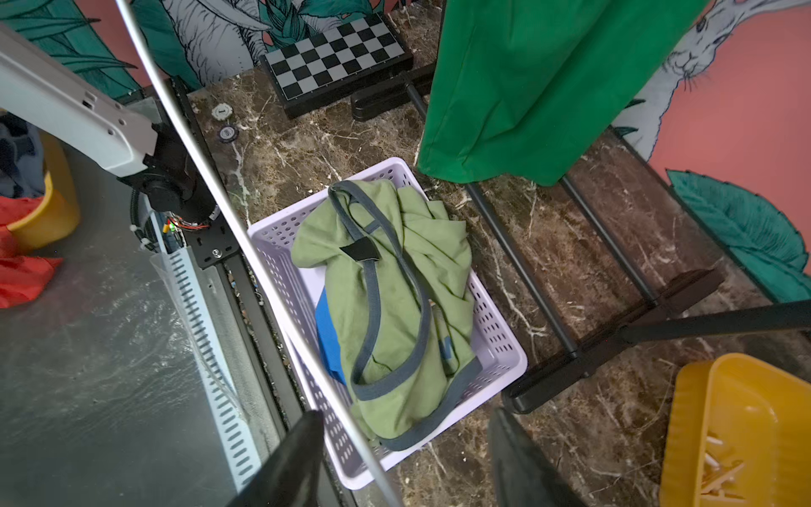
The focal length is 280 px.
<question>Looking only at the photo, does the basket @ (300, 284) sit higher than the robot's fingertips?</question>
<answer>Yes.</answer>
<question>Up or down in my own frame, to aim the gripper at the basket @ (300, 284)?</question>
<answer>It's down in the gripper's frame.</answer>
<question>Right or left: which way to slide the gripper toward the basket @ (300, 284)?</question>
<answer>Left, no doubt.</answer>
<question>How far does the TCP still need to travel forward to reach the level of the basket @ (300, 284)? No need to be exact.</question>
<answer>Around 0.33 metres to go.</answer>
